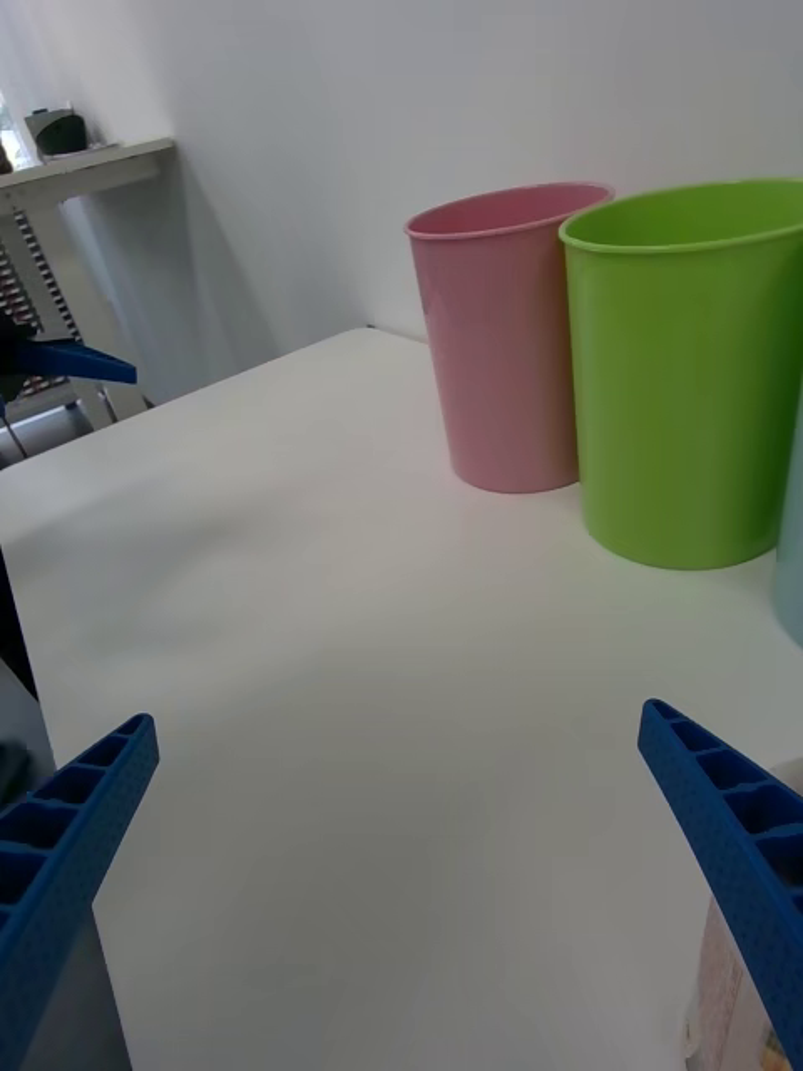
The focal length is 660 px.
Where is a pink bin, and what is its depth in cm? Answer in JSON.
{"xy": [504, 352], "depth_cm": 50.9}
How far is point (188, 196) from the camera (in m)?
1.47
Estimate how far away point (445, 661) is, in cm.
43.7
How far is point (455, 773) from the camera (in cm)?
36.5
